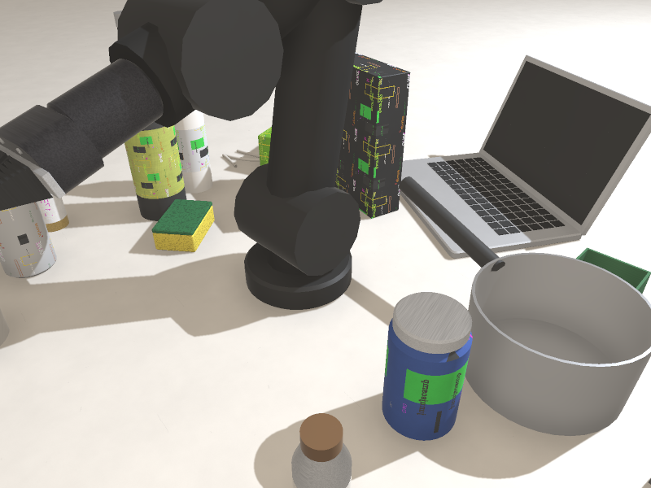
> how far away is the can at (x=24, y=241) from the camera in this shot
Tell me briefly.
663 mm.
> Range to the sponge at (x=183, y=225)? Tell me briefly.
Roughly 736 mm from the viewpoint.
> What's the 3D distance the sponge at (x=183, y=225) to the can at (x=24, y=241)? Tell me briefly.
It comes to 200 mm.
